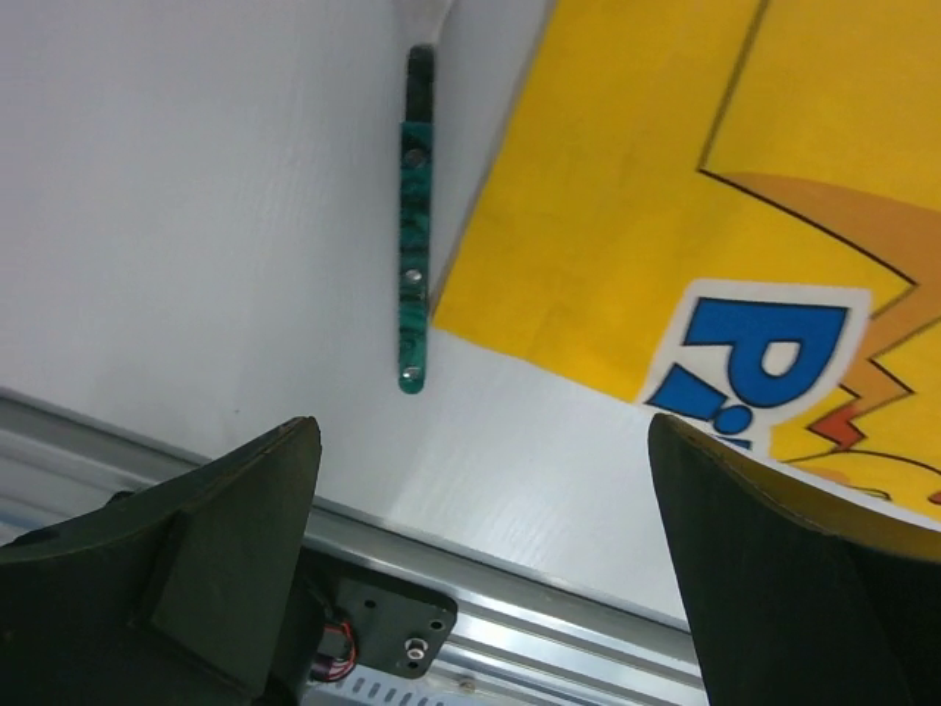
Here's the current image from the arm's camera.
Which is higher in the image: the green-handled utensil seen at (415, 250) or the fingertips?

The green-handled utensil seen at (415, 250).

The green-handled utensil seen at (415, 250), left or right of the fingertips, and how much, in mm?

Left: 27 mm.

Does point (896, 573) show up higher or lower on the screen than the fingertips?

Lower.

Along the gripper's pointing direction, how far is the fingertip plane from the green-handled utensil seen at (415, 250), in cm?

Approximately 9.5 cm.

